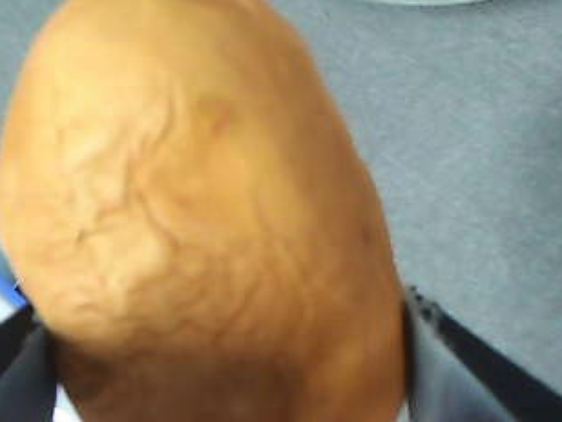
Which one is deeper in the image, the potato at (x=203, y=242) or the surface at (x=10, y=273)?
The surface at (x=10, y=273), by depth.
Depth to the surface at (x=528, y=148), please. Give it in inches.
It's about 14.3 in away.
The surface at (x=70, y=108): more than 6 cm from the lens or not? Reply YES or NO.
YES
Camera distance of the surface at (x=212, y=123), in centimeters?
About 10.2 cm from the camera.
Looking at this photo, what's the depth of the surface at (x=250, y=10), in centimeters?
Close to 11.2 cm.
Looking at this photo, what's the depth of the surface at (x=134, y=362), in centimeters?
10.9 cm or so.
